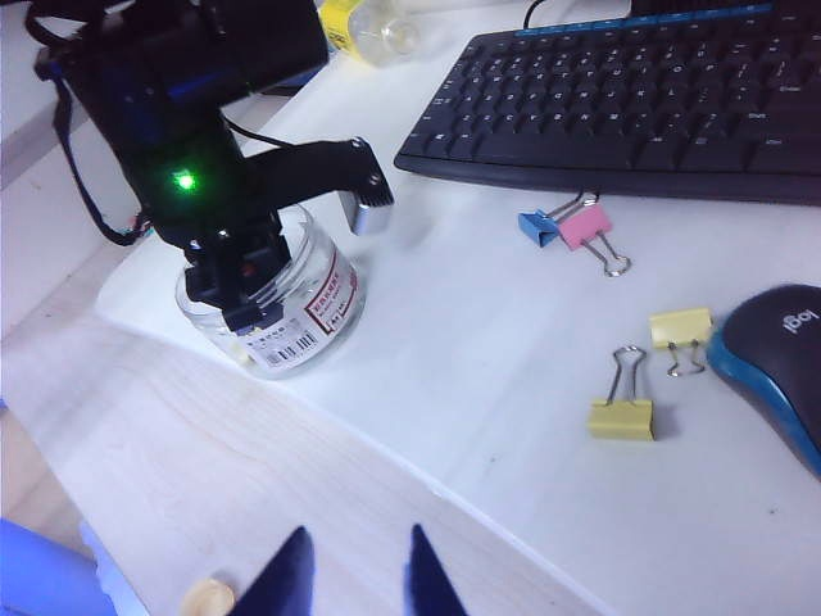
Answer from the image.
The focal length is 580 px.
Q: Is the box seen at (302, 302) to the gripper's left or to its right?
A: Going by the photo, left.
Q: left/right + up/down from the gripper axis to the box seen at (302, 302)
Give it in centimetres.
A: In the gripper's frame, pointing the fingers straight at the box seen at (302, 302) calls for a shift of 6.3 centimetres to the left and 9.4 centimetres down.
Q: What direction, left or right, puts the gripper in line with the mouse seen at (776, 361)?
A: From what I can see, right.
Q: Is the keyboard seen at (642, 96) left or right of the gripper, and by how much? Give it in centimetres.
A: For the keyboard seen at (642, 96): 13.7 centimetres to the right.
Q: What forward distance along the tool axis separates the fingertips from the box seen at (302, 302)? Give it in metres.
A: 0.227 metres.
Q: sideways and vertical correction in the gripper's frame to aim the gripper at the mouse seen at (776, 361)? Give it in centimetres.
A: The alignment correction needed for the mouse seen at (776, 361) in gripper coordinates is 13.6 centimetres to the right and 4.5 centimetres down.
